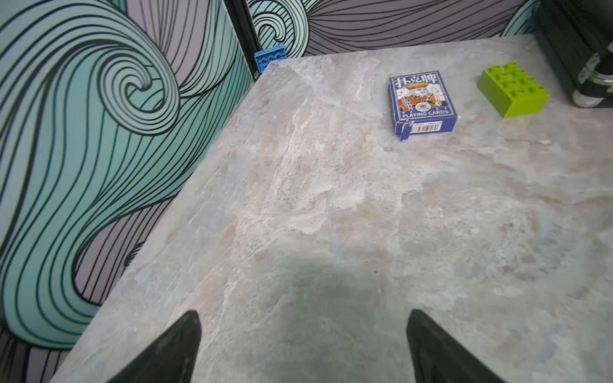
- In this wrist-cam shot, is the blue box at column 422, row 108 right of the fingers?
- yes
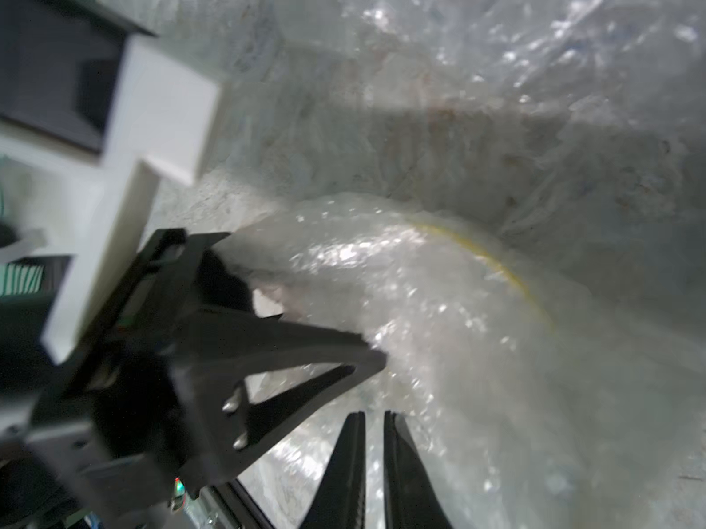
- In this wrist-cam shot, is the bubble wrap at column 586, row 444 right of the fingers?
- yes
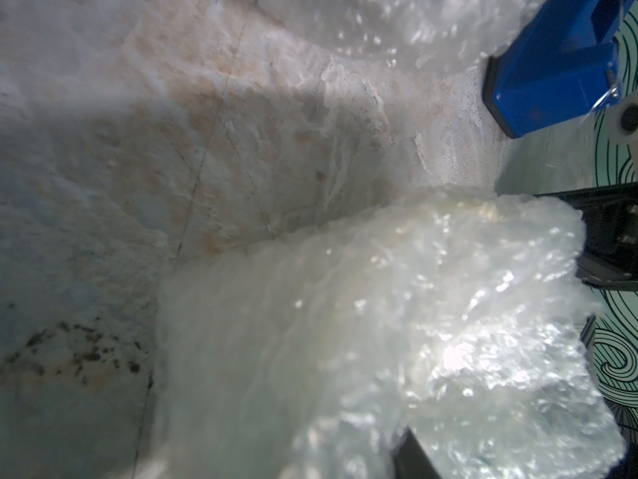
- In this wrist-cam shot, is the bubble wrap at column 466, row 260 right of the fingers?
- yes
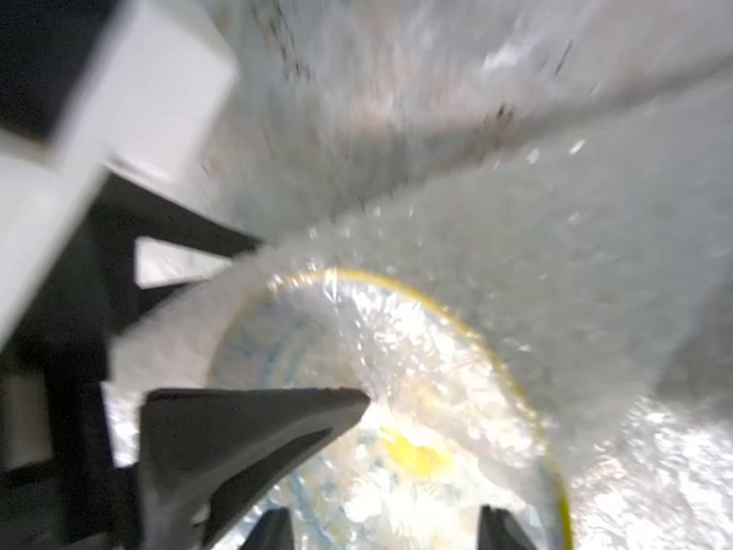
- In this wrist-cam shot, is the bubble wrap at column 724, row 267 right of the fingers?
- yes
